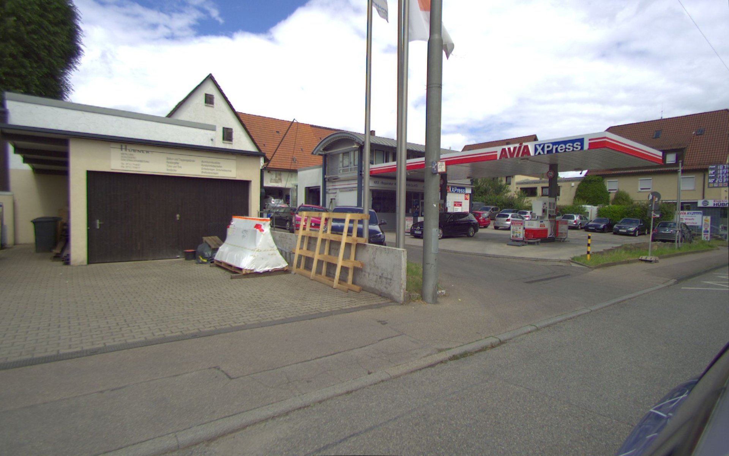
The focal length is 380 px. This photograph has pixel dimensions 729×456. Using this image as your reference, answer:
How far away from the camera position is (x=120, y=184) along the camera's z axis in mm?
10741

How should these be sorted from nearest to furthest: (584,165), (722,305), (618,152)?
(722,305) < (618,152) < (584,165)

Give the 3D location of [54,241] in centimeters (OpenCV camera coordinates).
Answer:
(-963, 55, 1190)

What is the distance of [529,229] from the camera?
18425mm

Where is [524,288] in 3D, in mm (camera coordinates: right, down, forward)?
(3704, 1406, 8490)

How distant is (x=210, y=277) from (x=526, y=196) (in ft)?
177

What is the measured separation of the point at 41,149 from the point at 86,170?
2.31m

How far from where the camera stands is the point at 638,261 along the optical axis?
14.0 metres

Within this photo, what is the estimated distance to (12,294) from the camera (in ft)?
21.2

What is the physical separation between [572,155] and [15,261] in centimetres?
2056

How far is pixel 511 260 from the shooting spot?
13.1m

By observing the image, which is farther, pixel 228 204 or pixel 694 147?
pixel 694 147

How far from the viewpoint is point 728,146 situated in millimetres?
39038

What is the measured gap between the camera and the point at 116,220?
1068 cm

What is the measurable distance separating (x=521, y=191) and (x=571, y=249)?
38152 mm

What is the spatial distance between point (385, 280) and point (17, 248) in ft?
43.3

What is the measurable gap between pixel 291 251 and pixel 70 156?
20.1 feet

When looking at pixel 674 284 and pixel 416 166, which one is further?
pixel 416 166

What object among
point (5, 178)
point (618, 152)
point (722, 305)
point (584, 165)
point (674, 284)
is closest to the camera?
point (722, 305)

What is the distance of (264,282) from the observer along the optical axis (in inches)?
323

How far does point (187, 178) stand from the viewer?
1182 cm

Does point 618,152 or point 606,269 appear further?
point 618,152

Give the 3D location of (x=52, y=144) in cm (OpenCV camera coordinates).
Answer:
(-804, -200, 989)
